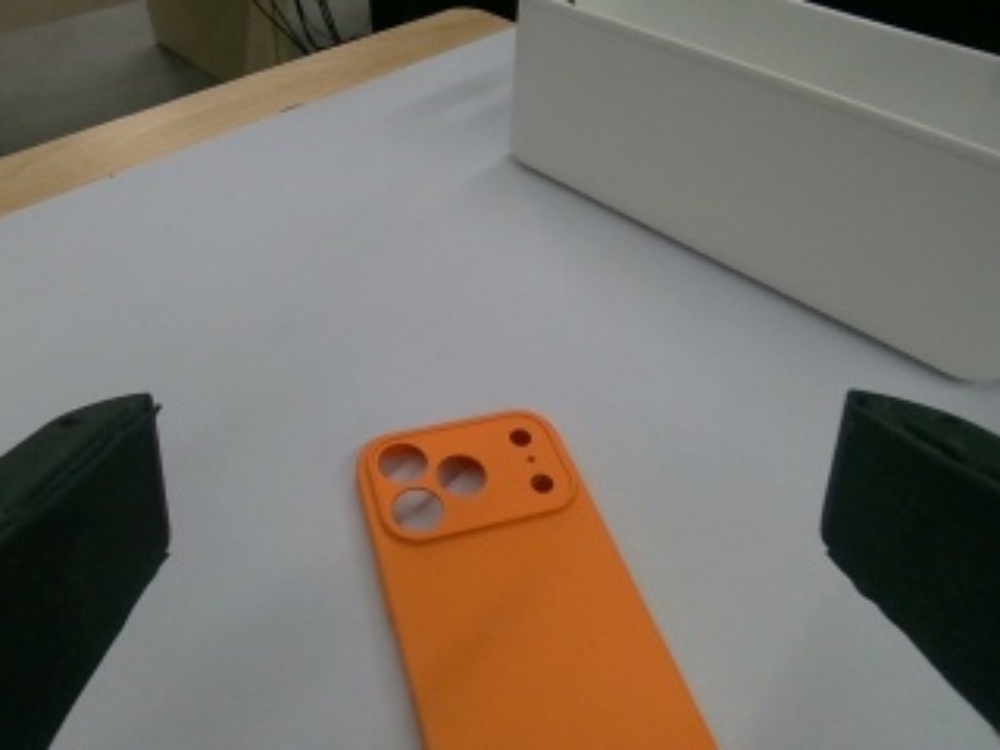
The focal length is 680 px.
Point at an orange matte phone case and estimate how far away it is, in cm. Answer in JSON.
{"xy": [539, 664], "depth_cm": 19.2}
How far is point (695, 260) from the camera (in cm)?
33.8
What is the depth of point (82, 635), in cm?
6.9
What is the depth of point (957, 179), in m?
0.243
